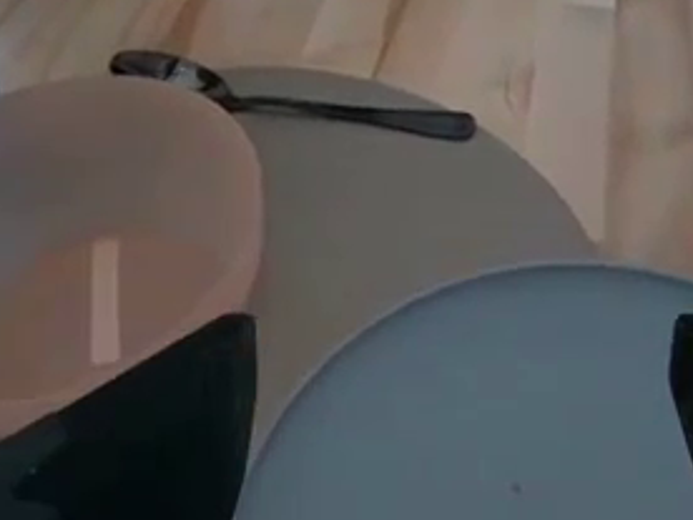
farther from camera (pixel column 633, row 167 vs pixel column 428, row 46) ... pixel column 428, row 46
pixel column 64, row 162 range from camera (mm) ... 398
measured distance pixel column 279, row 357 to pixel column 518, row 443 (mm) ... 108
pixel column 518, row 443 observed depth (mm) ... 319
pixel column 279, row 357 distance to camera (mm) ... 359
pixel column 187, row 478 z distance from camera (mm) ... 83
